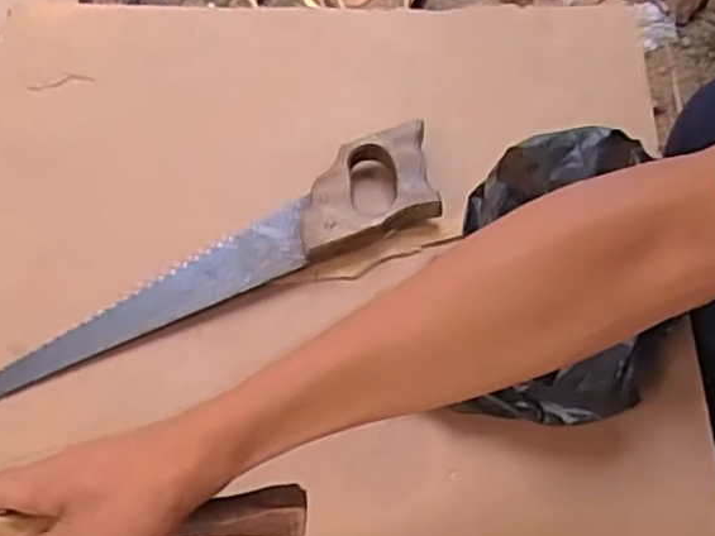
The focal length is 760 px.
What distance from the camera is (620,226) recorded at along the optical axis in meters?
0.33

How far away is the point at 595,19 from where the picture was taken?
31.73 inches

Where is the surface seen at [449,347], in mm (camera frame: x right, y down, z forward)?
(43, 37, 344)

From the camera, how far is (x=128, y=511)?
339 millimetres

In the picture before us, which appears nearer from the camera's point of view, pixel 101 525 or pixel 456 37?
pixel 101 525

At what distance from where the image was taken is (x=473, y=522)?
462 mm

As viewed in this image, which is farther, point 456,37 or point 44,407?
point 456,37

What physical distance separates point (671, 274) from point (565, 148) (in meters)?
0.20

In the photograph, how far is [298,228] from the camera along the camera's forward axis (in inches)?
23.65

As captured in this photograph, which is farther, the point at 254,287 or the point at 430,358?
the point at 254,287

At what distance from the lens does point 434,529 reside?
1.512 feet

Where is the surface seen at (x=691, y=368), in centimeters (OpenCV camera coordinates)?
(23.1, 7.1, 51.7)

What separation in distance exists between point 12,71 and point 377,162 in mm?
380

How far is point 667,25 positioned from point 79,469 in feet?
4.29

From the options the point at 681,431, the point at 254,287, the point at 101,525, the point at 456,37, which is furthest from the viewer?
the point at 456,37

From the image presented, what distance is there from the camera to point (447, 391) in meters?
0.36

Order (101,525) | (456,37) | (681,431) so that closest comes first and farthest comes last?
(101,525) < (681,431) < (456,37)

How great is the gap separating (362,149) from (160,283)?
0.667 feet

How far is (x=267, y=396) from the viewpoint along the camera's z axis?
0.35 meters

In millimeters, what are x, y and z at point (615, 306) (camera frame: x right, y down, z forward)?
(119, 19, 348)

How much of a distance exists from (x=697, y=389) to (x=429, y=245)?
0.22 m

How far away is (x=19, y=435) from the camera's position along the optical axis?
19.94 inches

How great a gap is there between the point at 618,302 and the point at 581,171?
19.1 centimetres
